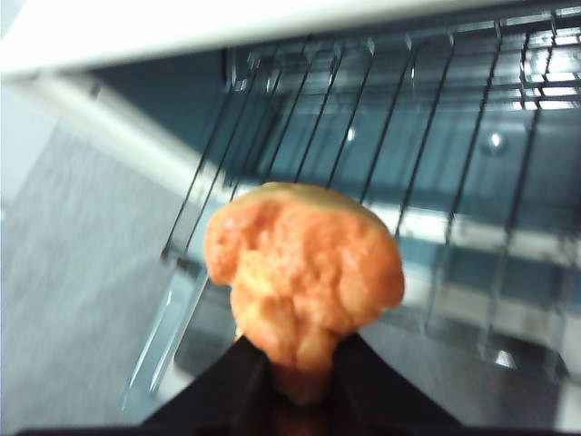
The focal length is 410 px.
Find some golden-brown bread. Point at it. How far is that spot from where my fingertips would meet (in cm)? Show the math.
Where the fingertips would meet: at (301, 315), depth ≈ 12.3 cm
Golden-brown bread: at (310, 262), depth ≈ 8.5 cm
Forward = object depth − fingertip depth = 8.5 − 12.3 = -3.8 cm
Right of the fingertips ≈ 0.2 cm
Down from the fingertips ≈ -2.0 cm
Straight-line distance = √(forward² + right² + down²) = √((-3.8)² + 0.2² + (-2.0)²) = 4.3 cm
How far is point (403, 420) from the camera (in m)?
0.067
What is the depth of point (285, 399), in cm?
9.1
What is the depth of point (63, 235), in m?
0.519
